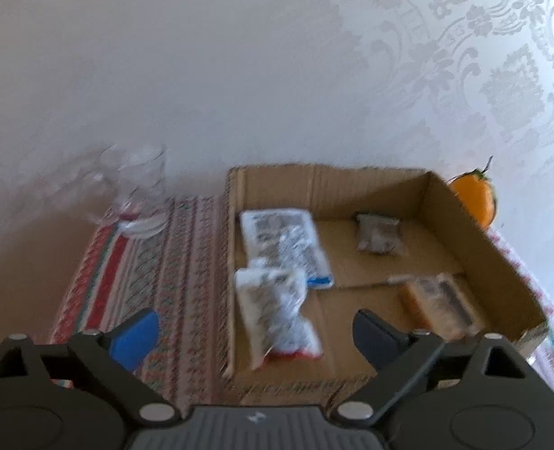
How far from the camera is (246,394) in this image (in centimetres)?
15.9

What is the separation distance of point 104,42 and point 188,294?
11.71 inches

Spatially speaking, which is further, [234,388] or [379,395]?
[234,388]

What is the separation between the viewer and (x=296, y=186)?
374 millimetres

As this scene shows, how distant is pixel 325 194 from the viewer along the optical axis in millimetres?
384

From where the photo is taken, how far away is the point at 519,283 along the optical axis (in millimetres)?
236

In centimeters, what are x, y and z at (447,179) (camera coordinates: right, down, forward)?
(26.4, -7.1, 47.2)

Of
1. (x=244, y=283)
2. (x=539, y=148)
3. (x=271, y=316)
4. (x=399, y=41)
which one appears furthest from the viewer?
(x=539, y=148)

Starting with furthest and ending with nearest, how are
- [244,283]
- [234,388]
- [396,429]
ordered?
[244,283]
[234,388]
[396,429]

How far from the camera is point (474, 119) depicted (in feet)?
1.371

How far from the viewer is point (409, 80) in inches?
14.96

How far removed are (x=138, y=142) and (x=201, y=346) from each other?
0.839 ft

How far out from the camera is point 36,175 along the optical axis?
14.93 inches

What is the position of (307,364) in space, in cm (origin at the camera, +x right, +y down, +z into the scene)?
(2.4, 10.5, 23.8)

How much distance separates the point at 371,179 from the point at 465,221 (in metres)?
0.119

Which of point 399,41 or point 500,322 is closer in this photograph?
point 500,322

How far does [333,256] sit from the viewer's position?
1.117ft

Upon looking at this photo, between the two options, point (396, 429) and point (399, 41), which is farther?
point (399, 41)

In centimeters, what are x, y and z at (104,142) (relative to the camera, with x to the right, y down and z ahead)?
(-21.4, -10.5, 37.4)

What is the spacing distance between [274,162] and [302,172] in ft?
0.225

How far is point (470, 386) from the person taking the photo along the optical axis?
0.204 ft

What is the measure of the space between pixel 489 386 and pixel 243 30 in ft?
1.236

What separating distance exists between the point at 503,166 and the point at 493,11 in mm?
256
